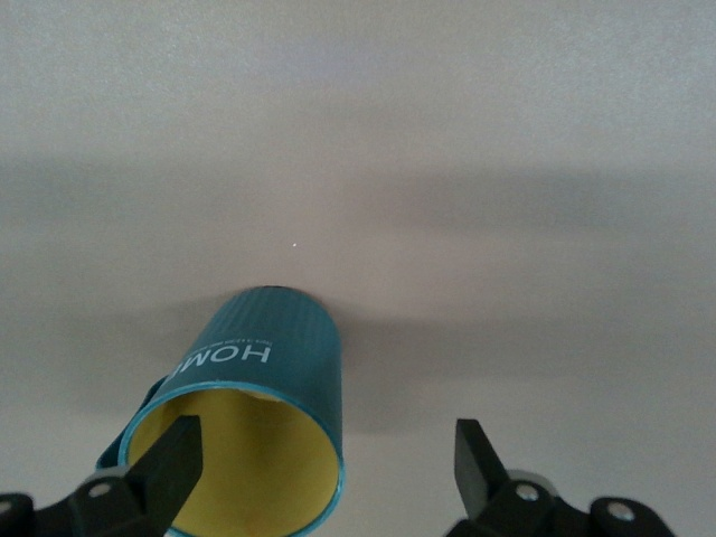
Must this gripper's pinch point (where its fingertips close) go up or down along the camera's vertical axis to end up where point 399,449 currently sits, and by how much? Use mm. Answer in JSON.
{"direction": "down", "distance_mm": 55}

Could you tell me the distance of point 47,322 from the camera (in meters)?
0.240

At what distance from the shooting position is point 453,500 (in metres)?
0.294

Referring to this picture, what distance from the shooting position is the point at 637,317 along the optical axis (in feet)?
0.816

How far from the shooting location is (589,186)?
0.726ft

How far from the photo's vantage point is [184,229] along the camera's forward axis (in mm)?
224

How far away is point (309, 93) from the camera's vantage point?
0.203 meters

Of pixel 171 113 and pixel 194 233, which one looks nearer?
pixel 171 113

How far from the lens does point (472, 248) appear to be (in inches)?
9.11

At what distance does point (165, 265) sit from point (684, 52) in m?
0.276

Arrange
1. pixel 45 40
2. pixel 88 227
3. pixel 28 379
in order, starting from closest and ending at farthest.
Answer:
pixel 45 40 → pixel 88 227 → pixel 28 379

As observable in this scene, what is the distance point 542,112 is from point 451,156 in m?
0.048

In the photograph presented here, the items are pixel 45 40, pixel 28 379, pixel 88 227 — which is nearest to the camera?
pixel 45 40

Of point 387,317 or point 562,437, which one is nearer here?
point 387,317

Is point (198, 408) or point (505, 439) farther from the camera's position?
point (505, 439)

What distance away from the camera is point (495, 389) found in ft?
0.864

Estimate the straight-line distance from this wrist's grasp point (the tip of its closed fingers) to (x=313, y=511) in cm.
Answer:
4.5

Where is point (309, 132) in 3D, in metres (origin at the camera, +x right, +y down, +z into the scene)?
(-0.025, -0.066, 0.209)

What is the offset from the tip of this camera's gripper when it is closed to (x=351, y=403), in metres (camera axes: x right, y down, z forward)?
(0.005, 0.021, 0.100)

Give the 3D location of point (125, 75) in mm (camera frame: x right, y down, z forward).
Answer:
(-108, -90, 198)

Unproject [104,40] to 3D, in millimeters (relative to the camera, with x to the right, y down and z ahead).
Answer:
(-115, -103, 193)

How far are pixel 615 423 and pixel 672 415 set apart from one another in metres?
0.036

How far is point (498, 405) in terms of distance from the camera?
267 mm

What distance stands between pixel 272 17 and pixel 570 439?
0.296 metres

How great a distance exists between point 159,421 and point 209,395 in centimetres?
5.5

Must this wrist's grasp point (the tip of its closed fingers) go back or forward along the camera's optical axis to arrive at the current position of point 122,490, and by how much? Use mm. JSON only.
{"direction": "back", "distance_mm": 59}

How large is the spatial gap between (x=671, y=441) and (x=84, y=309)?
37.1 cm
